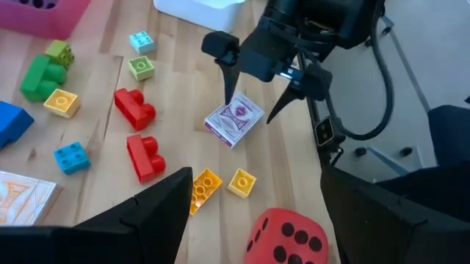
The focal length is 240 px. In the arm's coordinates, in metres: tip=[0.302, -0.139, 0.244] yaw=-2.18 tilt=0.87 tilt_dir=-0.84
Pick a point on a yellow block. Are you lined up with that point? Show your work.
Yellow block: pixel (62, 103)
Spot straight below the gripper: (196, 232)
Offset right in the picture ≈ -0.212 m
Offset up in the picture ≈ 0.171 m
Picture right, in the arm's axes = (cos(yaw), sin(yaw)) = (cos(-2.18), sin(-2.18)) = (-0.572, -0.820)
Picture up, in the arm's axes = (-sin(yaw), cos(yaw)) = (0.820, -0.572)
Move = offset right * picture right + offset up * picture up = -0.212 * (-0.572, -0.820) + 0.171 * (0.820, -0.572) = (0.261, 0.076) m
Target = tip + move = (0.302, -0.139) + (0.261, 0.076) = (0.563, -0.063) m
Distance to move = sqrt(0.261^2 + 0.076^2) = 0.272 m
Lined up (within 0.02 m)? 0.272 >= 0.02, so no
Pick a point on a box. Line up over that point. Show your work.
Box: pixel (230, 121)
Spot straight below the gripper: (196, 232)
Offset right in the picture ≈ 0.043 m
Offset up in the picture ≈ 0.176 m
Picture right, in the arm's axes = (cos(yaw), sin(yaw)) = (cos(-2.18), sin(-2.18)) = (-0.572, -0.820)
Picture up, in the arm's axes = (-sin(yaw), cos(yaw)) = (0.820, -0.572)
Move = offset right * picture right + offset up * picture up = 0.043 * (-0.572, -0.820) + 0.176 * (0.820, -0.572) = (0.120, -0.136) m
Target = tip + move = (0.302, -0.139) + (0.120, -0.136) = (0.422, -0.275) m
Distance to move = sqrt(0.120^2 + (-0.136)^2) = 0.181 m
Lined up to begin with (within 0.02 m)? 0.181 >= 0.02, so no
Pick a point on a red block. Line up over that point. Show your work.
Red block: pixel (137, 111)
Spot straight below the gripper: (196, 232)
Offset right in the picture ≈ -0.104 m
Offset up in the picture ≈ 0.165 m
Picture right, in the arm's axes = (cos(yaw), sin(yaw)) = (cos(-2.18), sin(-2.18)) = (-0.572, -0.820)
Picture up, in the arm's axes = (-sin(yaw), cos(yaw)) = (0.820, -0.572)
Move = offset right * picture right + offset up * picture up = -0.104 * (-0.572, -0.820) + 0.165 * (0.820, -0.572) = (0.195, -0.009) m
Target = tip + move = (0.302, -0.139) + (0.195, -0.009) = (0.497, -0.148) m
Distance to move = sqrt(0.195^2 + (-0.009)^2) = 0.195 m
Lined up to begin with (within 0.02 m)? 0.195 >= 0.02, so no
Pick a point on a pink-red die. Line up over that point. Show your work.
Pink-red die: pixel (288, 240)
Spot straight below the gripper: (196, 232)
Offset right in the picture ≈ 0.099 m
Offset up in the picture ≈ -0.014 m
Picture right, in the arm's axes = (cos(yaw), sin(yaw)) = (cos(-2.18), sin(-2.18)) = (-0.572, -0.820)
Picture up, in the arm's axes = (-sin(yaw), cos(yaw)) = (0.820, -0.572)
Move = offset right * picture right + offset up * picture up = 0.099 * (-0.572, -0.820) + (-0.014) * (0.820, -0.572) = (-0.068, -0.073) m
Target = tip + move = (0.302, -0.139) + (-0.068, -0.073) = (0.234, -0.212) m
Distance to move = sqrt((-0.068)^2 + (-0.073)^2) = 0.100 m
Lined up to begin with (within 0.02 m)? 0.100 >= 0.02, so no
